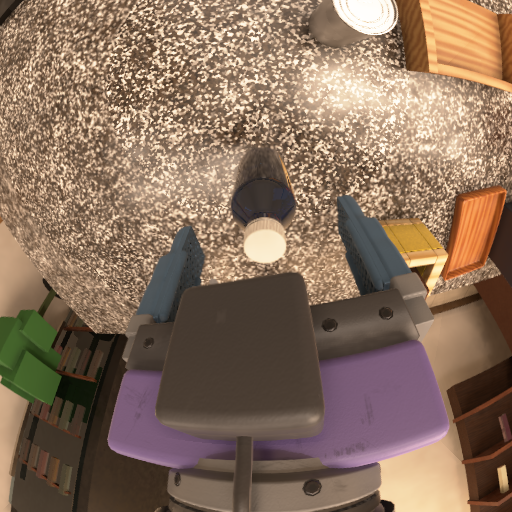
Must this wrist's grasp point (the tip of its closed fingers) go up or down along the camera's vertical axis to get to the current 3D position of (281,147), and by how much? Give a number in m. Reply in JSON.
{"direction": "up", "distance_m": 0.129}

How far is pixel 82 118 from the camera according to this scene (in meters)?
0.26

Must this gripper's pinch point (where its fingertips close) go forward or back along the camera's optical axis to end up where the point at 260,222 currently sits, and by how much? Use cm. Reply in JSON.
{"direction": "forward", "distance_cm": 2.8}

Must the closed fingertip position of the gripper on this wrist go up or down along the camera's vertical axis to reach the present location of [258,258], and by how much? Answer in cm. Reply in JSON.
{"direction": "down", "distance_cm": 2.0}

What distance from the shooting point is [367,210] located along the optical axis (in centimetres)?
36.4

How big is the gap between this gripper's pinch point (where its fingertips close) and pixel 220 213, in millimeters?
231

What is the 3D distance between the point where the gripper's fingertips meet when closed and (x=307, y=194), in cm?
21.9

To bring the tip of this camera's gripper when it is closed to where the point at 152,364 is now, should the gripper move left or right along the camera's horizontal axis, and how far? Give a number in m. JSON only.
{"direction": "left", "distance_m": 0.040}

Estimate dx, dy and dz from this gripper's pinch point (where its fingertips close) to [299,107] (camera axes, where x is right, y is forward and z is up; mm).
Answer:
(49, 109, 172)

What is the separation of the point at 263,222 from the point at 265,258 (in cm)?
3.0

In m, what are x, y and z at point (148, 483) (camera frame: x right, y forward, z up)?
(-0.723, 0.986, -1.531)

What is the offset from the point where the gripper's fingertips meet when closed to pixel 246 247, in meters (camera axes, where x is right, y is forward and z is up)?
(-0.014, 0.031, -0.012)

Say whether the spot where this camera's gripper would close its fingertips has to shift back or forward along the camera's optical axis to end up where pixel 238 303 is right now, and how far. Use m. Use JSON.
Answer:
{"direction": "back", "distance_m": 0.105}

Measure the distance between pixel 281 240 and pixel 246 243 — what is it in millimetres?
27

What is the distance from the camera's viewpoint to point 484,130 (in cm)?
24.0

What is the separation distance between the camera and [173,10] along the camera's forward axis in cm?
17.3

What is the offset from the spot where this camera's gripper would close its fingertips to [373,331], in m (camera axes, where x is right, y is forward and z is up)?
(0.026, -0.097, -0.040)

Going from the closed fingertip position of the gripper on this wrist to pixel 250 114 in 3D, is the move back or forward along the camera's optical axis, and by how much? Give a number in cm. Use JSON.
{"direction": "forward", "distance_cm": 11.7}

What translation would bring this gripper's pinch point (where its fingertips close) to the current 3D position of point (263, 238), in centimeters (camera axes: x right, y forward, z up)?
(-0.1, 2.5, -0.5)

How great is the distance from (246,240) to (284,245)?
3.0 cm
